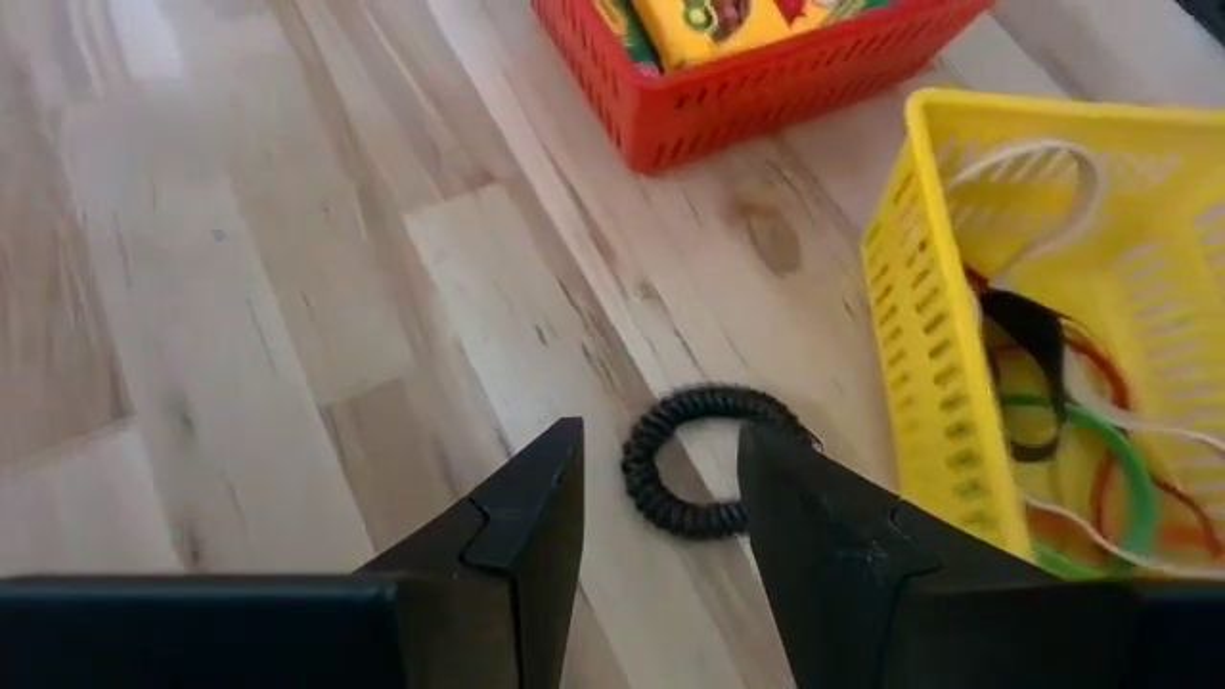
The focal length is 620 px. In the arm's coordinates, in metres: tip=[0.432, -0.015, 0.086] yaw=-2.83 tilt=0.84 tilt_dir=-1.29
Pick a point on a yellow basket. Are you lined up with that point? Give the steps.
Yellow basket: pixel (1134, 278)
Spot straight below the gripper: (645, 536)
Error right in the image ≈ 0.166 m
Error up in the image ≈ 0.083 m
Image right, in the arm's axes = (cos(yaw), sin(yaw)) = (cos(-2.83), sin(-2.83)) = (-0.952, -0.307)
Image up, in the arm's axes = (-sin(yaw), cos(yaw)) = (0.307, -0.952)
Move = error right × image right + error up × image up = 0.166 × (-0.952, -0.307) + 0.083 × (0.307, -0.952) = (-0.133, -0.130) m
New position = tip + move = (0.432, -0.015) + (-0.133, -0.130) = (0.299, -0.145) m
Length of the move = √((-0.133)² + (-0.130)²) = 0.186 m
Lined up (within 0.02 m)? 0.186 ≥ 0.02, so no
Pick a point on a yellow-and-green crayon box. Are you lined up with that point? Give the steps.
Yellow-and-green crayon box: pixel (703, 29)
Spot straight below the gripper: (645, 536)
Error right in the image ≈ 0.018 m
Error up in the image ≈ 0.142 m
Image right, in the arm's axes = (cos(yaw), sin(yaw)) = (cos(-2.83), sin(-2.83)) = (-0.952, -0.307)
Image up, in the arm's axes = (-sin(yaw), cos(yaw)) = (0.307, -0.952)
Move = error right × image right + error up × image up = 0.018 × (-0.952, -0.307) + 0.142 × (0.307, -0.952) = (0.026, -0.141) m
New position = tip + move = (0.432, -0.015) + (0.026, -0.141) = (0.458, -0.156) m
Length of the move = √(0.026² + (-0.141)²) = 0.143 m
Lined up (within 0.02 m)? 0.143 ≥ 0.02, so no
